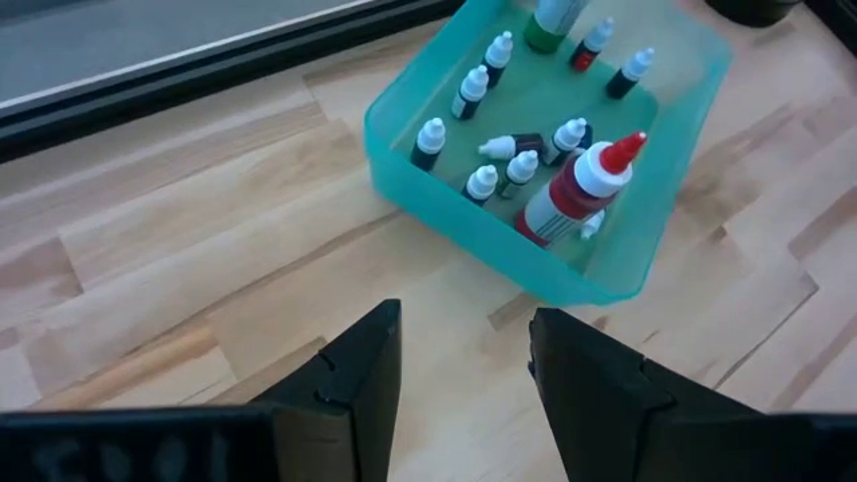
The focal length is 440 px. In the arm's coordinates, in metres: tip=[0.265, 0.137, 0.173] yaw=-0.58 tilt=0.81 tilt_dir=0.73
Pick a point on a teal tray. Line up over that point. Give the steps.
Teal tray: at (442, 141)
Where the gripper would land: (377, 391)
Error right in the image ≈ 0.028 m
Error up in the image ≈ 0.154 m
Image right, in the arm's axes = (cos(yaw), sin(yaw)) = (cos(-0.58), sin(-0.58)) = (0.836, -0.548)
Image up, in the arm's axes = (-sin(yaw), cos(yaw)) = (0.548, 0.836)
Move = error right × image right + error up × image up = 0.028 × (0.836, -0.548) + 0.154 × (0.548, 0.836) = (0.108, 0.113) m
Target = tip + move = (0.265, 0.137) + (0.108, 0.113) = (0.373, 0.250) m
Distance to move = √(0.108² + 0.113²) = 0.156 m
Lined up already (within 0.02 m)? 0.156 ≥ 0.02, so no
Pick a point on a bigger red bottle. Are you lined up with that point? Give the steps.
Bigger red bottle: at (576, 194)
Where the gripper would land: (377, 391)
Error right in the image ≈ 0.094 m
Error up in the image ≈ 0.099 m
Image right, in the arm's axes = (cos(yaw), sin(yaw)) = (cos(-0.58), sin(-0.58)) = (0.836, -0.548)
Image up, in the arm's axes = (-sin(yaw), cos(yaw)) = (0.548, 0.836)
Move = error right × image right + error up × image up = 0.094 × (0.836, -0.548) + 0.099 × (0.548, 0.836) = (0.133, 0.031) m
Target = tip + move = (0.265, 0.137) + (0.133, 0.031) = (0.398, 0.168) m
Distance to move = √(0.133² + 0.031²) = 0.137 m
Lined up (within 0.02 m)? 0.137 ≥ 0.02, so no
